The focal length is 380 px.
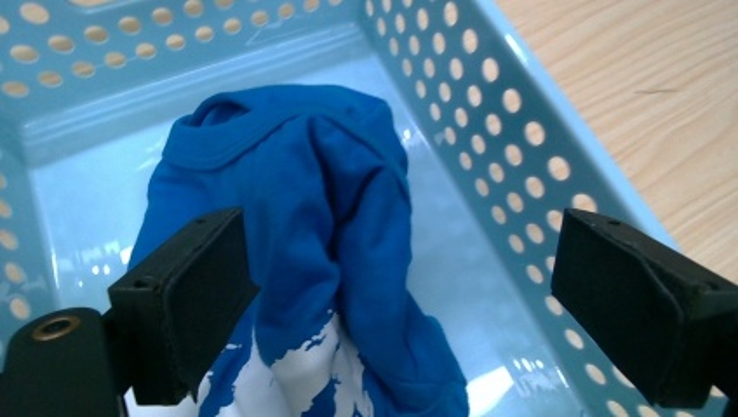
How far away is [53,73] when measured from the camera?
0.178 meters

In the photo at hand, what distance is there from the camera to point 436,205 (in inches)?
7.72

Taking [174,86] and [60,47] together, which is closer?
[60,47]

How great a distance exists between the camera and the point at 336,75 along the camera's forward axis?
0.220 m

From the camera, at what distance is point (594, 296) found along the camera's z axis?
0.081m

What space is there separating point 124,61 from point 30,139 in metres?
0.062

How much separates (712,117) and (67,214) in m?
0.368

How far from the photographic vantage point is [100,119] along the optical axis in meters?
0.197

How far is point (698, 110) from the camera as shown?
0.235m

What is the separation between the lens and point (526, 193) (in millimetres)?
151

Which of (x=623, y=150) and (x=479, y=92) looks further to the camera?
(x=623, y=150)

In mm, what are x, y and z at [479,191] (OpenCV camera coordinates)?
(53, -8, 181)

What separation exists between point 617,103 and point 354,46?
0.166 meters

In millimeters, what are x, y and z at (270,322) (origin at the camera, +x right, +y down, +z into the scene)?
(-29, 33, 110)

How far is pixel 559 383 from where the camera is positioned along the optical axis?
17.0 cm

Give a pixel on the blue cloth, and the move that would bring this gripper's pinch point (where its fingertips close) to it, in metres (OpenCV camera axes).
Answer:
(315, 228), offset (-0.026, -0.001, 0.001)

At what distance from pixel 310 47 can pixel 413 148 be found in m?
0.088
